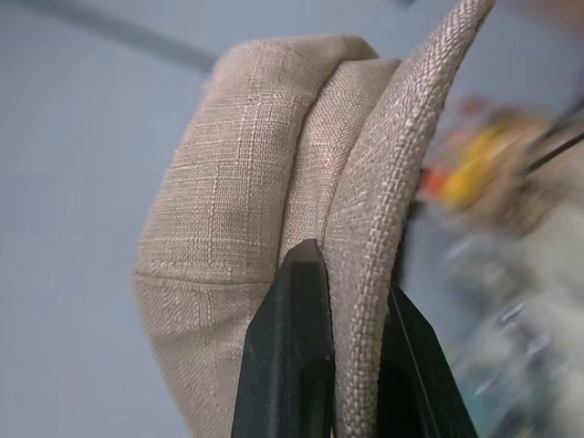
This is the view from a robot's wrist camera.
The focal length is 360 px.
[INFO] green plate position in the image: not in this picture
